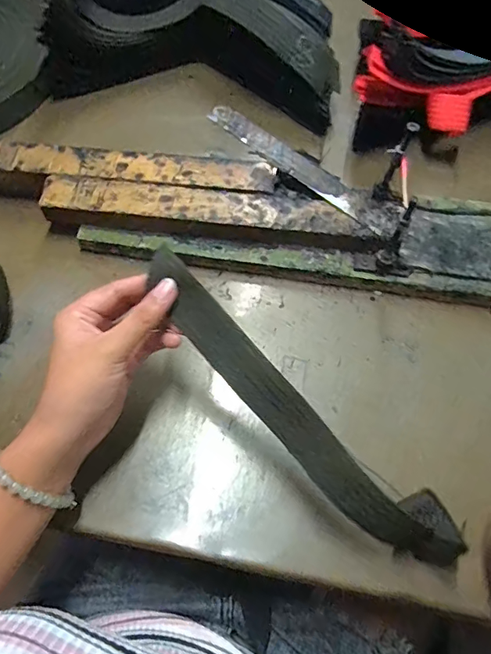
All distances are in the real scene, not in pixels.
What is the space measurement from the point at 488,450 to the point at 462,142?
342mm

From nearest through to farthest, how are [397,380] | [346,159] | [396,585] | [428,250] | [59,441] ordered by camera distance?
[59,441] < [396,585] < [397,380] < [428,250] < [346,159]

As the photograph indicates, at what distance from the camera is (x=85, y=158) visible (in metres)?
0.43

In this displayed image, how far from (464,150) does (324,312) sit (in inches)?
10.55

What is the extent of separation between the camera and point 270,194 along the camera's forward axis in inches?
16.64

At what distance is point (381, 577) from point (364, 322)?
0.666 ft

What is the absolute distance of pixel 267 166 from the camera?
432 millimetres

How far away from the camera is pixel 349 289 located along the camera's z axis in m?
0.42

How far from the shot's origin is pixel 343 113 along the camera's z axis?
20.79 inches

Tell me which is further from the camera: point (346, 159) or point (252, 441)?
point (346, 159)

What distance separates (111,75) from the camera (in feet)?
1.74

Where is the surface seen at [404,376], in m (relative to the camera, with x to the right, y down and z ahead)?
(0.135, 0.042, 0.392)

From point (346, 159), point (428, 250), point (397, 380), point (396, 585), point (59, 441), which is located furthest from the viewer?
point (346, 159)

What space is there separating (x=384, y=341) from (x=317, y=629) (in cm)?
27.7

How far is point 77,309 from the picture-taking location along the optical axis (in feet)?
0.95

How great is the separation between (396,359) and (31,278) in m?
0.34

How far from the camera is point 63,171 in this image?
428 mm

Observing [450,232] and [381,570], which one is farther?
[450,232]

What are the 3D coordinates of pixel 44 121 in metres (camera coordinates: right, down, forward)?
(-0.229, -0.234, 0.509)

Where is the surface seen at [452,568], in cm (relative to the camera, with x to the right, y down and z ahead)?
(14.7, 17.2, 32.6)

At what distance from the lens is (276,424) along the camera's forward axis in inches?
11.40

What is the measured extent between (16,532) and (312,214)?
13.29 inches

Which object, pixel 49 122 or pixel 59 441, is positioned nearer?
pixel 59 441
